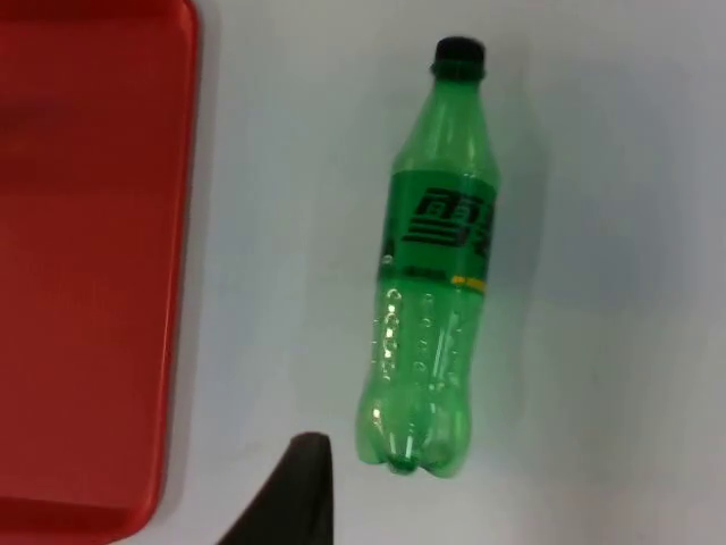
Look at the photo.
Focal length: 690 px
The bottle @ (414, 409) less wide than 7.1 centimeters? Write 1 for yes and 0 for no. 1
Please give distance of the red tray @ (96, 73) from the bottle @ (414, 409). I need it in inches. Approximately 12.0 inches.
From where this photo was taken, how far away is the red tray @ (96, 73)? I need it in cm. Approximately 45.7 centimeters.
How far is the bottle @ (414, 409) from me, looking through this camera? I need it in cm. Approximately 35.0 centimeters.
